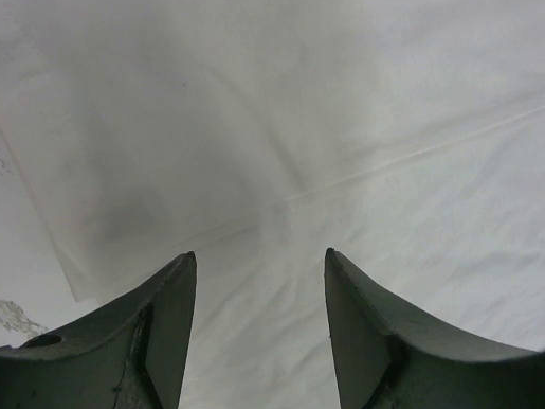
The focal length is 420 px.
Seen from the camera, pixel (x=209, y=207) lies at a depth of 16.5 cm.
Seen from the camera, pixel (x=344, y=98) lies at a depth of 16.2 cm.
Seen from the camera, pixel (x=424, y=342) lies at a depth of 7.2 cm.
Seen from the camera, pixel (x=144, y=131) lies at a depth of 15.0 cm.
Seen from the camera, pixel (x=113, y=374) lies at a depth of 6.7 cm.
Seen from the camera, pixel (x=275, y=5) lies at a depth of 14.5 cm.
